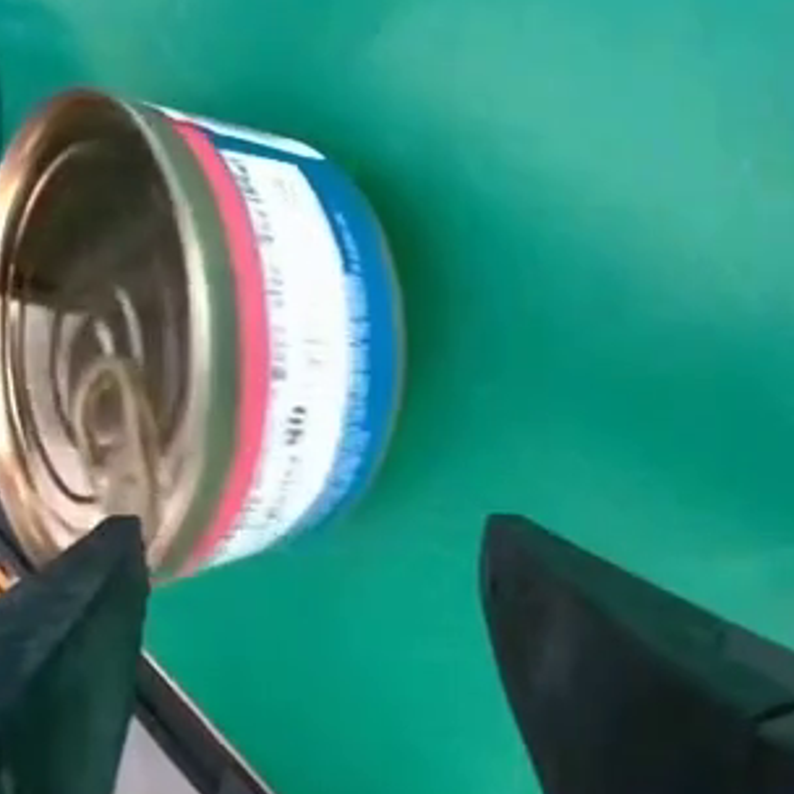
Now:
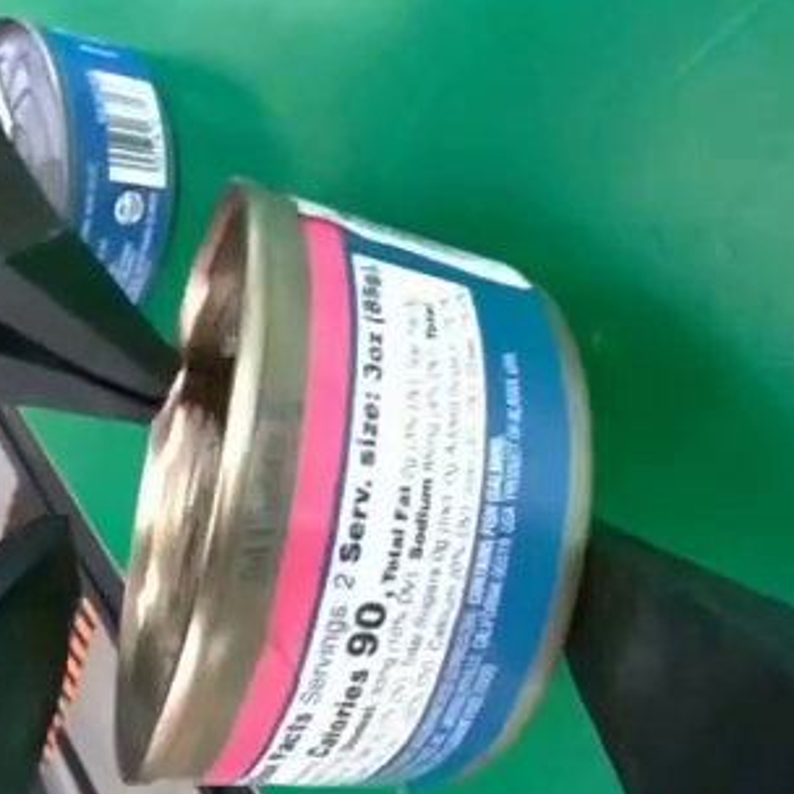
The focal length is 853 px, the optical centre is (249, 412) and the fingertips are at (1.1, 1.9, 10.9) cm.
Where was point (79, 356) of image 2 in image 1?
out of view
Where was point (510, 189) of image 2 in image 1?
[292, 73]
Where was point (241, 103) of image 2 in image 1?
[50, 19]
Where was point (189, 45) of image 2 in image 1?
out of view
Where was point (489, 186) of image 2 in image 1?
[275, 72]
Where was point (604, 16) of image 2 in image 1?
out of view
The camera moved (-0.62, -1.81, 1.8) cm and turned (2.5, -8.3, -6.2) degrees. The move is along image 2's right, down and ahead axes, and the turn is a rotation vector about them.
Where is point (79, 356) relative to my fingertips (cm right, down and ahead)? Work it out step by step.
Match in image 1: out of view, so can't triangulate
Depth by eye ≈ 15.2 cm
Right of the camera = (x − centre x) × depth ÷ focal length = (79 − 249) × 15.2 ÷ 853 = -3.0 cm
Down from the camera = (y − centre y) × depth ÷ focal length = (356 − 412) × 15.2 ÷ 853 = -1.0 cm
Offset = (right, down, depth) − fingertips = (-3.0, -1.0, 15.2) − (1.1, 1.9, 10.9) = (-4.1, -2.9, 4.3) cm
Between the fingers? no
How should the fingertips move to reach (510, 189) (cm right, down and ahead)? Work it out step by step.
Match in image 1: (292, 73)
Lens distortion: small
Without the rotation = (292, 73) rotated by (-2.5, 8.3, 6.2) degrees = (451, 122)
Shift in y = 122 − 189 = -67 px
Pixels from centre = 122 − 412 = -290 px
Depth = (focal length × move down − pixels from centre × move ahead) ÷ shift = (853 × (-1.81) − (-290) × 1.8) ÷ (-67) = (-1543.93 − (-522)) ÷ (-67) = -1021.93 ÷ (-67) = 15.3 cm
Right of the camera = (x − centre x) × depth ÷ focal length = (510 − 249) × 15.3 ÷ 853 = 4.7 cm
Down from the camera = (y − centre y) × depth ÷ focal length = (189 − 412) × 15.3 ÷ 853 = -4.0 cm
Offset = (right, down, depth) − fingertips = (4.7, -4.0, 15.3) − (1.1, 1.9, 10.9) = (3.6, -5.9, 4.4) cm
Between the fingers? no
